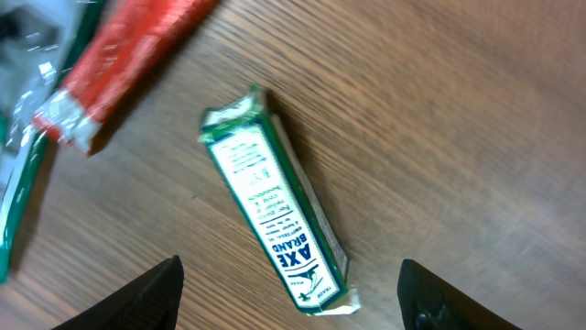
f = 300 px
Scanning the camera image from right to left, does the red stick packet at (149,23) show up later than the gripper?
yes
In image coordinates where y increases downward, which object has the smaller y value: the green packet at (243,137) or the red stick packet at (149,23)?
the red stick packet
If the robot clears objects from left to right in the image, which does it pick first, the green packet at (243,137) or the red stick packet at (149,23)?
the red stick packet
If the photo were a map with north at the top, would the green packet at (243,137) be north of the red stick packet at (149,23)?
no
